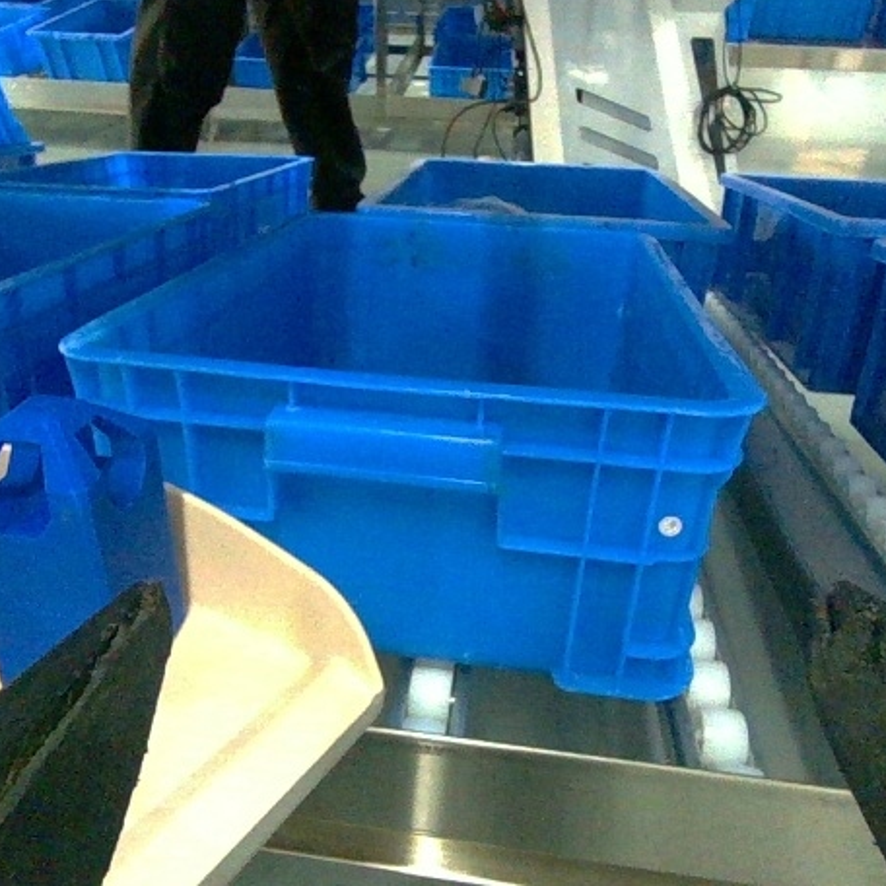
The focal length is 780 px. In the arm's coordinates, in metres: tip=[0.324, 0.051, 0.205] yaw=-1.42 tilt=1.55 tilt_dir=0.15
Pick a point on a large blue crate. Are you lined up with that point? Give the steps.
Large blue crate: pixel (418, 422)
Going straight down, the gripper lands: below the picture
Gap right in the picture ≈ -0.007 m
Gap up in the picture ≈ 0.214 m
Picture right, in the arm's axes = (cos(yaw), sin(yaw)) = (cos(-1.42), sin(-1.42)) = (0.150, -0.989)
Picture up, in the arm's axes = (-sin(yaw), cos(yaw)) = (0.989, 0.150)
Move = gap right × picture right + gap up × picture up = -0.007 × (0.150, -0.989) + 0.214 × (0.989, 0.150) = (0.211, 0.039) m
Goal = tip + move = (0.324, 0.051) + (0.211, 0.039) = (0.535, 0.090) m
Length of the move = √(0.211² + 0.039²) = 0.215 m
Lined up (within 0.02 m)? 0.215 ≥ 0.02, so no
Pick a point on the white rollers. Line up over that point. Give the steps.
White rollers: pixel (710, 733)
Going straight down, the gripper lands: below the picture
Gap right in the picture ≈ 0.139 m
Gap up in the picture ≈ 0.177 m
Picture right, in the arm's axes = (cos(yaw), sin(yaw)) = (cos(-1.42), sin(-1.42)) = (0.150, -0.989)
Picture up, in the arm's axes = (-sin(yaw), cos(yaw)) = (0.989, 0.150)
Move = gap right × picture right + gap up × picture up = 0.139 × (0.150, -0.989) + 0.177 × (0.989, 0.150) = (0.196, -0.111) m
Goal = tip + move = (0.324, 0.051) + (0.196, -0.111) = (0.520, -0.060) m
Length of the move = √(0.196² + (-0.111)²) = 0.225 m
Lined up before moving (within 0.02 m)? 0.225 ≥ 0.02, so no
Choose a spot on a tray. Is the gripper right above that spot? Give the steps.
Tray: pixel (226, 714)
Going straight down, the gripper lands: below the picture
Gap right in the picture ≈ -0.064 m
Gap up in the picture ≈ 0.084 m
Picture right, in the arm's axes = (cos(yaw), sin(yaw)) = (cos(-1.42), sin(-1.42)) = (0.150, -0.989)
Picture up, in the arm's axes = (-sin(yaw), cos(yaw)) = (0.989, 0.150)
Move = gap right × picture right + gap up × picture up = -0.064 × (0.150, -0.989) + 0.084 × (0.989, 0.150) = (0.073, 0.076) m
Goal = tip + move = (0.324, 0.051) + (0.073, 0.076) = (0.397, 0.127) m
Length of the move = √(0.073² + 0.076²) = 0.105 m
Lined up (within 0.02 m)? 0.105 ≥ 0.02, so no
